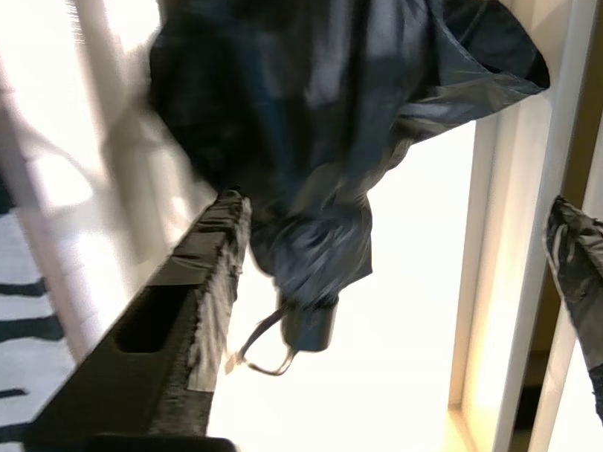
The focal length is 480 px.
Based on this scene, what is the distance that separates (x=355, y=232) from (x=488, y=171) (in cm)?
10.0

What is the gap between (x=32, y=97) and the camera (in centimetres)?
54.9

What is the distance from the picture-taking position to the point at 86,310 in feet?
2.195

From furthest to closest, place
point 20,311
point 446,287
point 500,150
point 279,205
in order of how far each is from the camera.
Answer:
point 20,311, point 446,287, point 500,150, point 279,205

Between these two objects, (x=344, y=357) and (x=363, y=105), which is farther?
(x=344, y=357)

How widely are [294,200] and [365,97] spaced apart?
0.055m

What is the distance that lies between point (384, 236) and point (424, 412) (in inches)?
6.74

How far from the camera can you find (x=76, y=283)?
651 mm

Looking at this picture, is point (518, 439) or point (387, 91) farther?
point (518, 439)

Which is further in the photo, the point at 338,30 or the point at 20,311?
the point at 20,311

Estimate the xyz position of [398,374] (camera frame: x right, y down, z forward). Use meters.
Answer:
(0.076, 0.117, 0.369)

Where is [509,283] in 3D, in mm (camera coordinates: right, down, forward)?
(125, 35, 277)

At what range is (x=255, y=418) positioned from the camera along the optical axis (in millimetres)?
383

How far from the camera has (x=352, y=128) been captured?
204 mm

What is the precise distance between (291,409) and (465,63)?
0.955 ft

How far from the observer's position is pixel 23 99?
0.551m

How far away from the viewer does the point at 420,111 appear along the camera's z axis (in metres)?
0.222

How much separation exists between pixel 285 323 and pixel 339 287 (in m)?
0.051

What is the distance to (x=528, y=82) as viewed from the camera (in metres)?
0.209

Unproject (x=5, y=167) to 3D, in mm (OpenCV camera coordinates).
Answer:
(-333, -66, 582)

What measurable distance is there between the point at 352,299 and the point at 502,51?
189mm

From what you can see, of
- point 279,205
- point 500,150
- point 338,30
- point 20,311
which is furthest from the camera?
point 20,311

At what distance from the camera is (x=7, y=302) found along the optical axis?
2.144 feet
